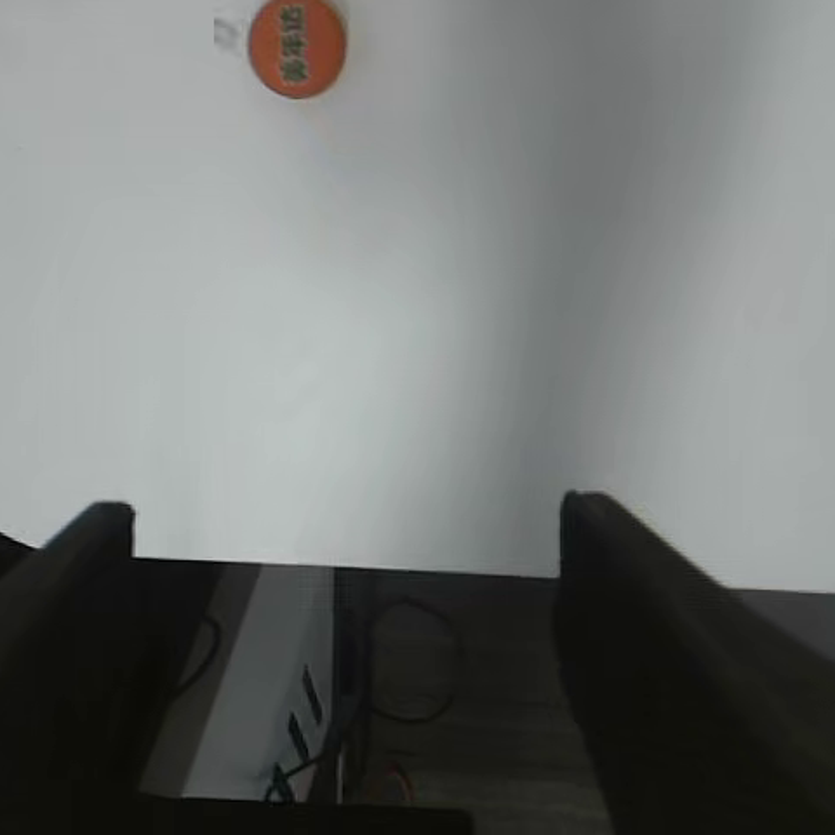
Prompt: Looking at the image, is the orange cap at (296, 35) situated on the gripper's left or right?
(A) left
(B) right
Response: A

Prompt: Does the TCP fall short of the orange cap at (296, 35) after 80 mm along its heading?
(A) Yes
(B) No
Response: A

